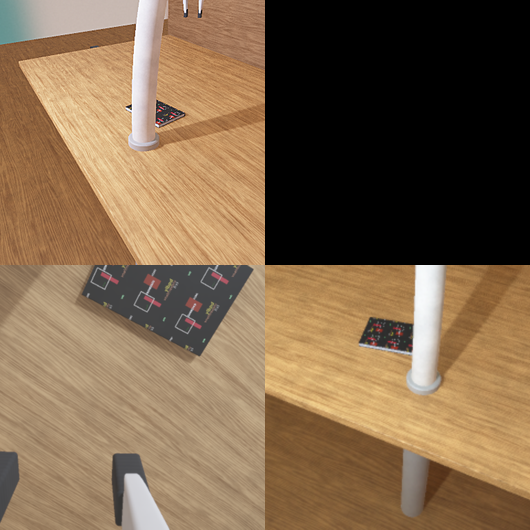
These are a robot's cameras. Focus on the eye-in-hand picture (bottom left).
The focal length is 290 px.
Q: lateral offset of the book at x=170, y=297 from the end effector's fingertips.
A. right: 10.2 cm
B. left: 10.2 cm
A.
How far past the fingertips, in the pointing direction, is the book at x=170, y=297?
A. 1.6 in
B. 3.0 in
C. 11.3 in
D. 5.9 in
C.
